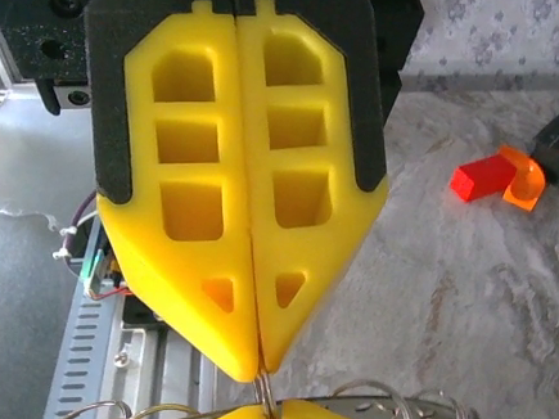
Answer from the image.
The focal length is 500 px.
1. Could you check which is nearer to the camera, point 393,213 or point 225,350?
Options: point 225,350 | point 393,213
point 225,350
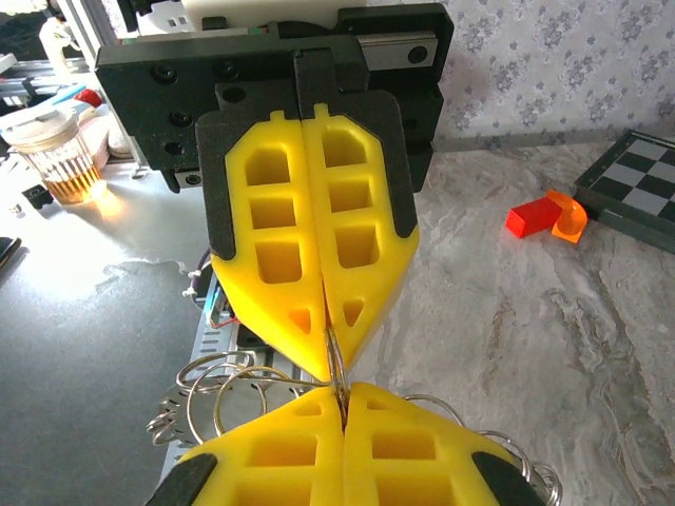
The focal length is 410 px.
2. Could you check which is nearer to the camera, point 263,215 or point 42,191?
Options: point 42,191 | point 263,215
point 263,215
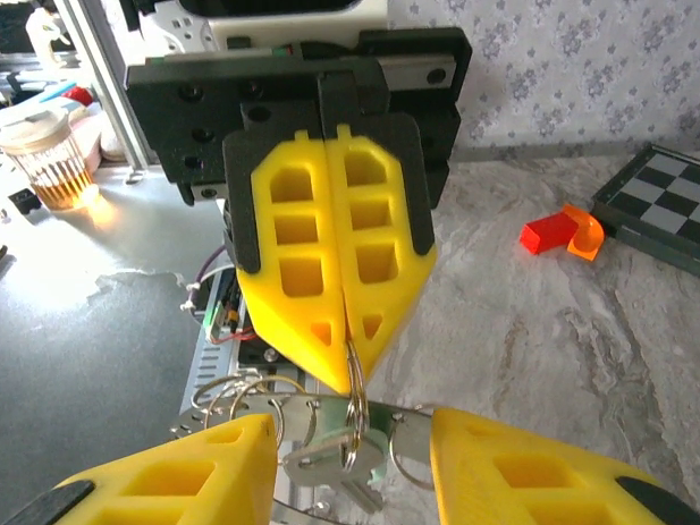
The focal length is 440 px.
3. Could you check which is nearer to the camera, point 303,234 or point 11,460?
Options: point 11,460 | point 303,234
point 303,234
